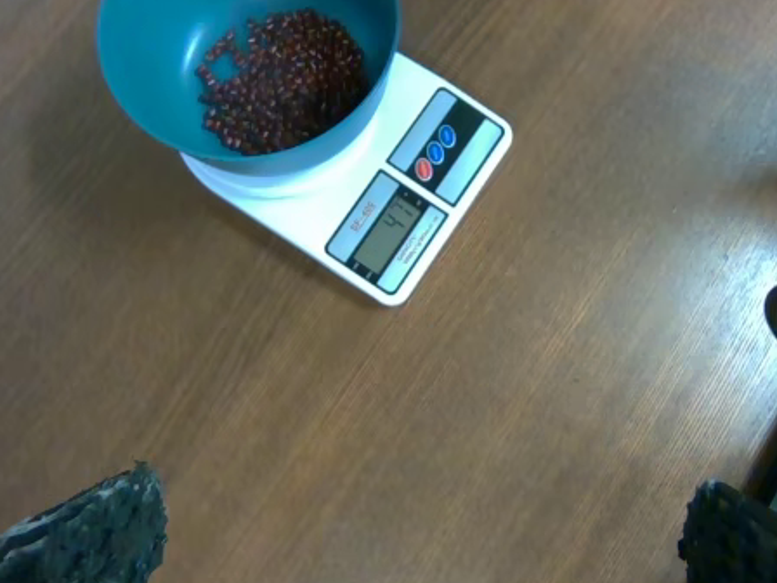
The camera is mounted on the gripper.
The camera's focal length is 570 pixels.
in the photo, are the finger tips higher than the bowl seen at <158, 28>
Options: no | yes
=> no
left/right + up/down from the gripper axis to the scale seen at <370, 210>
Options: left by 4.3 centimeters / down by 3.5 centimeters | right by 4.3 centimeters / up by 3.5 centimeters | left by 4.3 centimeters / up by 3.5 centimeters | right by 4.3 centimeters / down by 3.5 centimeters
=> left by 4.3 centimeters / down by 3.5 centimeters
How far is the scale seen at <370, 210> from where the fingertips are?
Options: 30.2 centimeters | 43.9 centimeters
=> 30.2 centimeters
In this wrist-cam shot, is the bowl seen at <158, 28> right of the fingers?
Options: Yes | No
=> No
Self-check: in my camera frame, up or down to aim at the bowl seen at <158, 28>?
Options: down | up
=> up
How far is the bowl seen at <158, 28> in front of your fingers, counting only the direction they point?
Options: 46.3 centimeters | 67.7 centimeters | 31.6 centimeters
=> 31.6 centimeters
